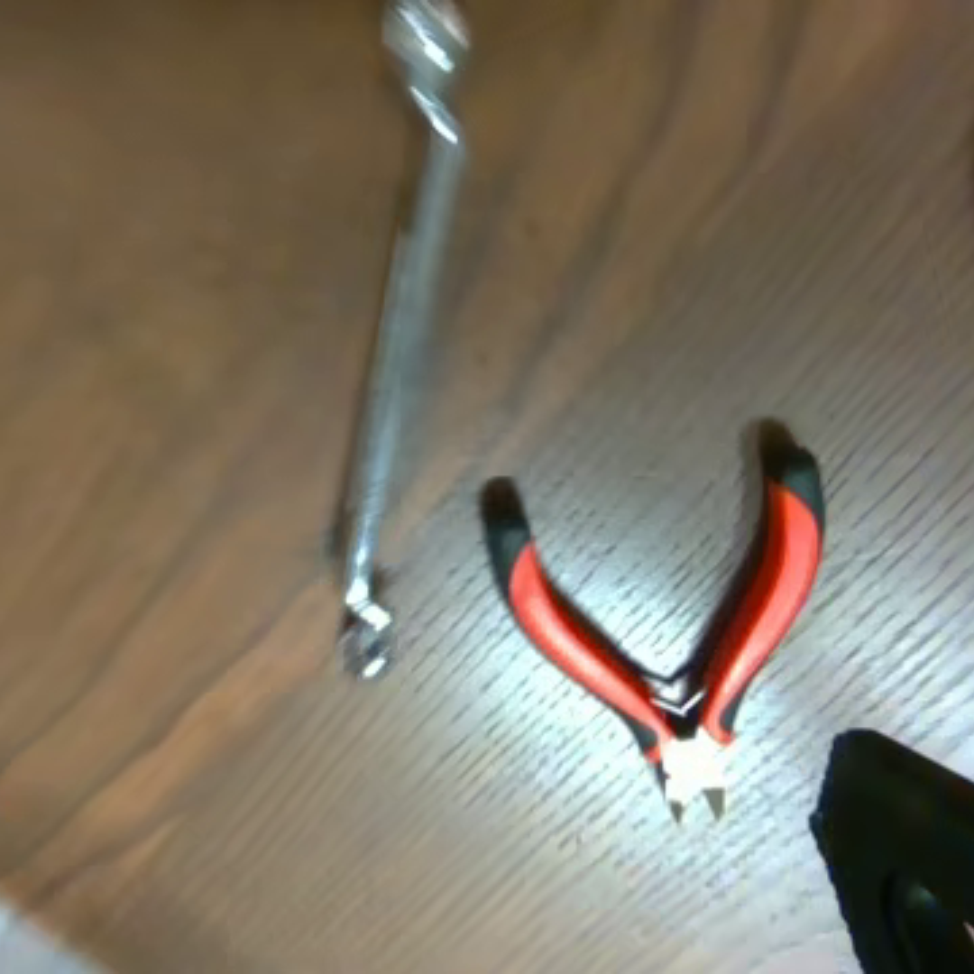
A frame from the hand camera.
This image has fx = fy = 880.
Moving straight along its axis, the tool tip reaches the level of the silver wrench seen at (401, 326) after 14.0 cm.
